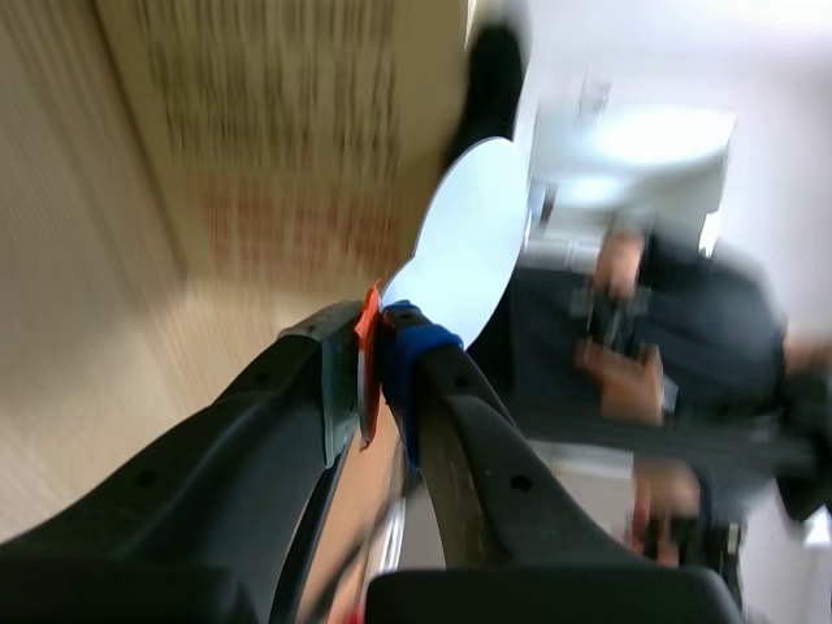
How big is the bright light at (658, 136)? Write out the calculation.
True size ≈ 67.8 cm
Edges: (592, 136), (729, 136)
Apparent size = 729 − 592 = 137 px
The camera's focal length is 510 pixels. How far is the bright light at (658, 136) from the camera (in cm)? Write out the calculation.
Distance from the camera = focal length × true size ÷ apparent size = 510 × 67.8 ÷ 137 = 252.4 cm
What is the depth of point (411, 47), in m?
0.121
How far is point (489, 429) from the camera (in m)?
0.073
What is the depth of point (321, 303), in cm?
18.1
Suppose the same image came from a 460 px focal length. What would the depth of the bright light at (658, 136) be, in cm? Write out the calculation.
Distance from the camera = focal length × true size ÷ apparent size = 460 × 67.8 ÷ 137 = 227.6 cm
